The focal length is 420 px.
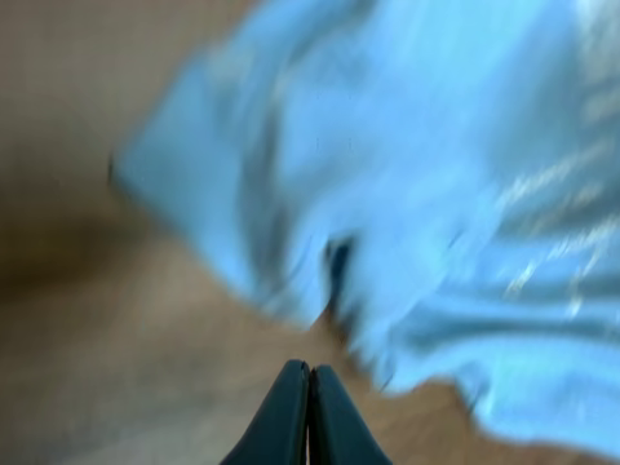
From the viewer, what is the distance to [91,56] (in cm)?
13.4

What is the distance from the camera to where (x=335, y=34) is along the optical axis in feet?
0.55

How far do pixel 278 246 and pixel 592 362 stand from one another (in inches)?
7.96

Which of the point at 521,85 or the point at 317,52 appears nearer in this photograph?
the point at 317,52

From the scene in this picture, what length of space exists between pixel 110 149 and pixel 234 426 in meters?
0.11

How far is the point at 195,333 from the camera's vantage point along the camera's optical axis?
5.91 inches

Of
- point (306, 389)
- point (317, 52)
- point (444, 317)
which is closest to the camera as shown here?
point (306, 389)

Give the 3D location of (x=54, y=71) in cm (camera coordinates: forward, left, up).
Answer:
(13.0, 7.9, 5.0)

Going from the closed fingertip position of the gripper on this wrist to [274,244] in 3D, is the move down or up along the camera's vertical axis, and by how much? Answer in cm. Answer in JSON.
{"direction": "up", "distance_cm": 2.9}

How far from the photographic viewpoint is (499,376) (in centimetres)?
20.6

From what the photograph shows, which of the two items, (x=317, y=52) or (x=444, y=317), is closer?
(x=317, y=52)

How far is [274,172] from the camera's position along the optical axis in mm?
160

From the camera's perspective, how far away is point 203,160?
14.9 centimetres

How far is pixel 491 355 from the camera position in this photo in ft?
0.66

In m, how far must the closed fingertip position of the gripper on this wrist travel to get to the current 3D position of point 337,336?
0.08

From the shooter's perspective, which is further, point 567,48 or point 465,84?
point 567,48

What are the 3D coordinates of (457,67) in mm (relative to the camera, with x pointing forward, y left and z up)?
(196, -69, 77)

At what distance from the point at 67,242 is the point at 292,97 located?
0.309ft

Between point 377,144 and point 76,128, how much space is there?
0.371ft

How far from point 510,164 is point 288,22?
0.429ft

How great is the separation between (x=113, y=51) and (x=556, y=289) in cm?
23.1

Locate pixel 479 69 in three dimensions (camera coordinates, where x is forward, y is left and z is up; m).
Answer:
(0.201, -0.082, 0.079)

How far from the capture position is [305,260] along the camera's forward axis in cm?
16.3

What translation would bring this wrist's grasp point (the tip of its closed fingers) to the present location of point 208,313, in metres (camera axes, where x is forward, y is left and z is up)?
(0.057, 0.036, 0.005)

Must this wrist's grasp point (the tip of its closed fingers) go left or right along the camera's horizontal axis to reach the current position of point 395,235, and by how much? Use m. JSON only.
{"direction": "right", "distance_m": 0.037}

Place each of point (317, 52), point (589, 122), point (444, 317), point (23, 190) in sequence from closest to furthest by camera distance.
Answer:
point (23, 190)
point (317, 52)
point (444, 317)
point (589, 122)

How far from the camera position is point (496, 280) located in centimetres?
20.3
